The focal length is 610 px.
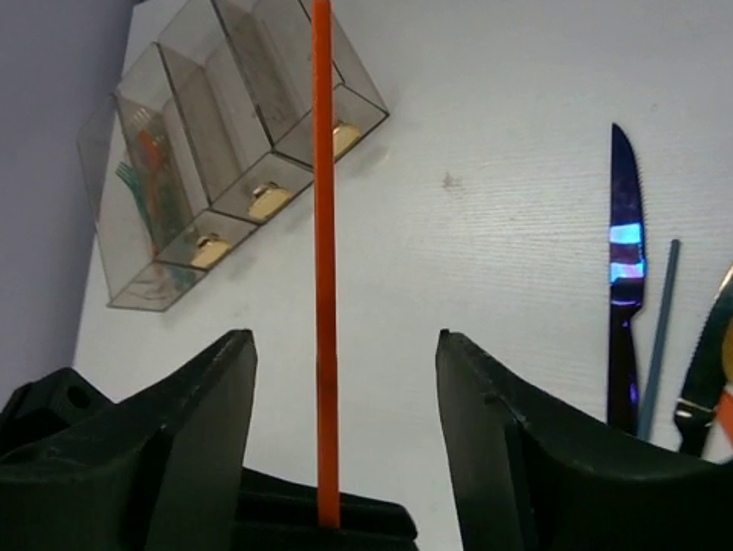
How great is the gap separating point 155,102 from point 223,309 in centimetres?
25.9

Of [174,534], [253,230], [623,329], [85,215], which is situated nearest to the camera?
[174,534]

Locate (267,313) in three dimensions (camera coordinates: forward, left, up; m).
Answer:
(0.533, 0.088, -0.034)

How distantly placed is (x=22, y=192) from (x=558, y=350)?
61.4cm

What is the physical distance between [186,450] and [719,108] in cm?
37.0

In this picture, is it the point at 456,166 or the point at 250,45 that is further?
the point at 250,45

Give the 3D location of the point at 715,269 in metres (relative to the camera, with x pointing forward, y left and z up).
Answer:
(0.340, -0.193, 0.003)

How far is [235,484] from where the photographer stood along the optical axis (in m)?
0.123

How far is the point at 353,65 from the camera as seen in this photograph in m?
0.493

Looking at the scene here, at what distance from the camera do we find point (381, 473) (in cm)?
44.3

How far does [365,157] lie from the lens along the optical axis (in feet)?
1.628

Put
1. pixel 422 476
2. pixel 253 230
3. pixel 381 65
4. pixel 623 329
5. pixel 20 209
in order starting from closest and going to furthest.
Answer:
1. pixel 623 329
2. pixel 422 476
3. pixel 381 65
4. pixel 253 230
5. pixel 20 209

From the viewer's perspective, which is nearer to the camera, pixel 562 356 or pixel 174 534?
pixel 174 534

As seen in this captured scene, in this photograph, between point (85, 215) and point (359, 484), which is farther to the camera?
point (85, 215)

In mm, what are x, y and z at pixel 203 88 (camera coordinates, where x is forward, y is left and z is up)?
(625, 172, 197)

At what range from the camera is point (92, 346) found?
688mm

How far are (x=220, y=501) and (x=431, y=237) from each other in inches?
13.96

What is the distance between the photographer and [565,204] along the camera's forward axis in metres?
0.394

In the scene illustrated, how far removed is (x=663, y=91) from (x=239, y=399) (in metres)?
0.348

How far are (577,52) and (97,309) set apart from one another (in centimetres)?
57.4

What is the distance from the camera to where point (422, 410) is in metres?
0.432

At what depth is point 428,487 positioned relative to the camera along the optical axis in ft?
1.378

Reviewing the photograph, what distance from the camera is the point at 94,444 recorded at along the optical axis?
77 millimetres
